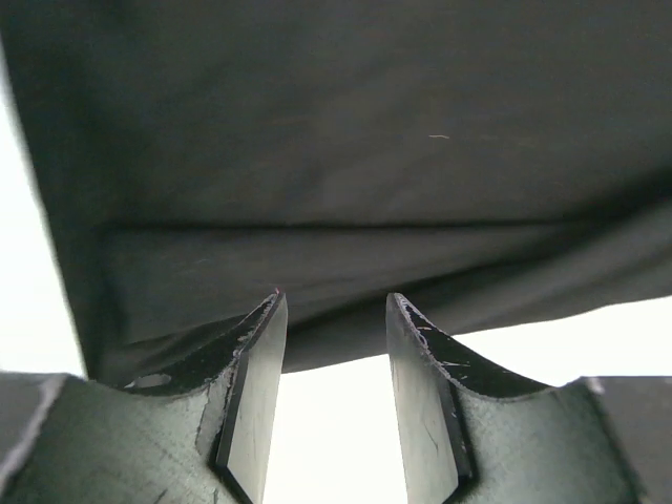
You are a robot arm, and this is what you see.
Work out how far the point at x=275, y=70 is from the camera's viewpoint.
Its depth is about 0.204 meters.
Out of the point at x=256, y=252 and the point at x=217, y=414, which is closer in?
Closer: the point at x=217, y=414
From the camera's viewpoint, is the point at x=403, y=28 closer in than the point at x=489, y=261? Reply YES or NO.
YES
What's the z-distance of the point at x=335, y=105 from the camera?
Maybe 0.217 meters.
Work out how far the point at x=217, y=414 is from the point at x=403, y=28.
0.208 meters
